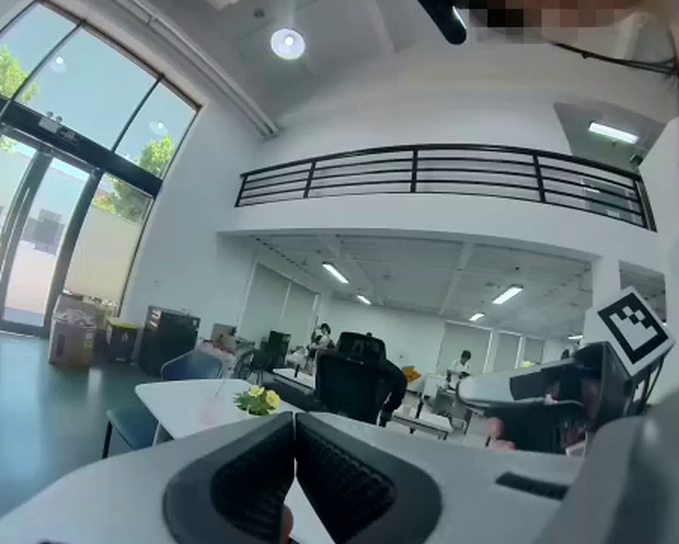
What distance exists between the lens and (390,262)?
4.289 m

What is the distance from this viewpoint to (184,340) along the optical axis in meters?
2.379

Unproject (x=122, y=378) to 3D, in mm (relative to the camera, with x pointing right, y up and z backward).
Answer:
(-2300, -1115, -1585)

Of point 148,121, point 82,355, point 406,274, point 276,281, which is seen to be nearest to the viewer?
point 82,355

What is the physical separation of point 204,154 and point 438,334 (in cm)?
619.5

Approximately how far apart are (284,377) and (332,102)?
4.369 metres

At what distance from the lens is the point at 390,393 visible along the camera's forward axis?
1269 mm

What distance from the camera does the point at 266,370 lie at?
14.739 ft

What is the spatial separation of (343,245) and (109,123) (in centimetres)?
408.3

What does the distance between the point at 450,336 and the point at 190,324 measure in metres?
5.733

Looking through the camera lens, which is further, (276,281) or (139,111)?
(276,281)

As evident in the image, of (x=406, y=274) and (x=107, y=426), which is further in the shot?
(x=406, y=274)

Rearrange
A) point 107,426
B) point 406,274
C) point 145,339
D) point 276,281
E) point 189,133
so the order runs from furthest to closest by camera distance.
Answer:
point 276,281 > point 406,274 > point 189,133 > point 145,339 > point 107,426

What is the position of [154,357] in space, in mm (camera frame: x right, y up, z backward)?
(-2176, -988, -2017)

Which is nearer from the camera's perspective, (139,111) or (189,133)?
(139,111)

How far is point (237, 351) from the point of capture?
3.542m

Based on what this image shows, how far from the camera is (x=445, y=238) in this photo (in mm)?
2452

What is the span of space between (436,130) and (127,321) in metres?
5.022

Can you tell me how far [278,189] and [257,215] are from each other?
63.2 cm

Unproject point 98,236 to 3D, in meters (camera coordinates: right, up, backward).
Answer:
(-3.167, 0.620, -2.037)

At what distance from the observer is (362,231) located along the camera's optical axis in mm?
2764

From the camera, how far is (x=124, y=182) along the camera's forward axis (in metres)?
2.307

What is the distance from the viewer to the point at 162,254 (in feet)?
9.023
